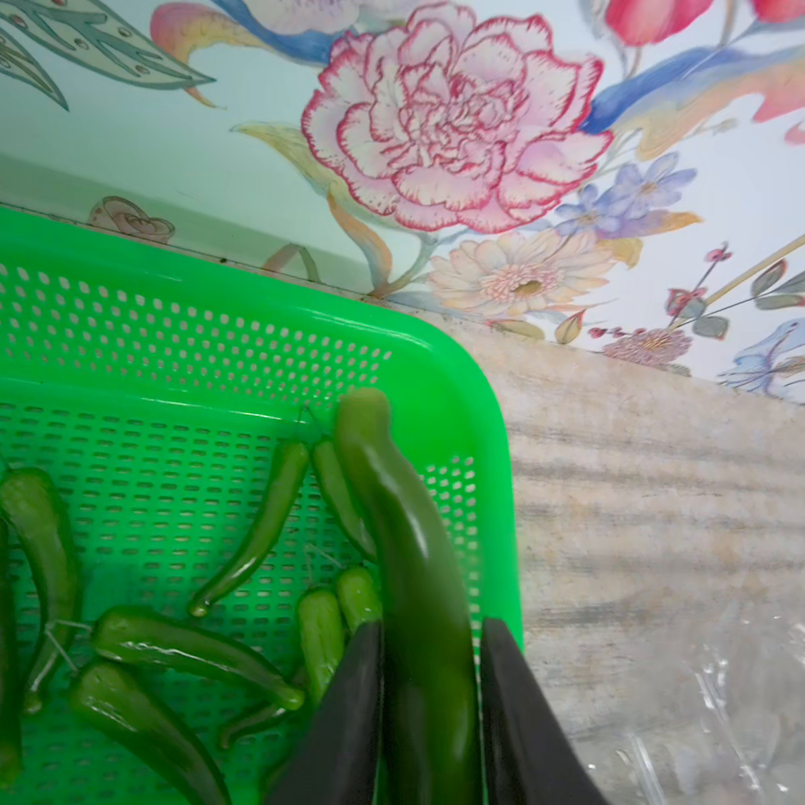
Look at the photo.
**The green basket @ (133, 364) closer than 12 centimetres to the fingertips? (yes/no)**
no

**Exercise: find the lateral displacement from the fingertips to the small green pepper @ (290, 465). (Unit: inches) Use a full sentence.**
For the fingers to line up with the small green pepper @ (290, 465), the hand should shift 3.3 inches to the left.

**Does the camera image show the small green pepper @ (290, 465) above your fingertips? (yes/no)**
Yes.

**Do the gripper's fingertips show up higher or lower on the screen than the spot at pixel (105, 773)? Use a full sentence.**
In the picture, the gripper's fingertips appear higher than the spot at pixel (105, 773).

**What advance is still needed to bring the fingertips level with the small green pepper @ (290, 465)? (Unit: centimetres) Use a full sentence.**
Looking down the gripper's axis, the fingertips are behind the small green pepper @ (290, 465) by 15.7 centimetres.

